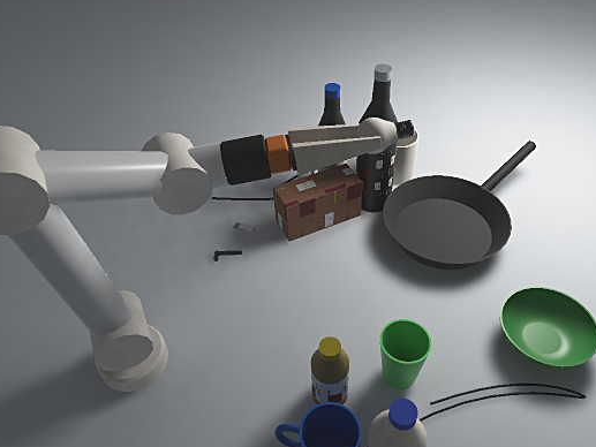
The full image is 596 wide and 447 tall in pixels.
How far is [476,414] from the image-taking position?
0.759 m

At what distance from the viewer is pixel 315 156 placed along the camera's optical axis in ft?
2.318

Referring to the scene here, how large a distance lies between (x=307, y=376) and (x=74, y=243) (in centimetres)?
39.8

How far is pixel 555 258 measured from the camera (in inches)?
37.78

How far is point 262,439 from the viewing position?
0.748 m

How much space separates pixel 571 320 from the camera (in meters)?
0.845

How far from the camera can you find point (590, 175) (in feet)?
3.673

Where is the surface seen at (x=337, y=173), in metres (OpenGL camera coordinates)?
(0.076, 0.098, -1.017)

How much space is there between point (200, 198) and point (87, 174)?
0.545ft

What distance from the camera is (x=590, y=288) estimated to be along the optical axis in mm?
908

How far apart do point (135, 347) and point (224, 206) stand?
41.0cm

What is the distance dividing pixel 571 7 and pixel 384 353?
1553 mm

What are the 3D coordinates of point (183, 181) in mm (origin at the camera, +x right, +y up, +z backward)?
(-151, 56, -698)

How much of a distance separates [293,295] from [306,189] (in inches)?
7.97

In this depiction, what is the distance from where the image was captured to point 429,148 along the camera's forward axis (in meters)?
1.210

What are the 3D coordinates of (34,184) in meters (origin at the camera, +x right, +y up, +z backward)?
(-0.261, 0.038, -0.528)

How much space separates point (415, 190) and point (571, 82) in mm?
667

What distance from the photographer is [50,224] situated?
58.7cm
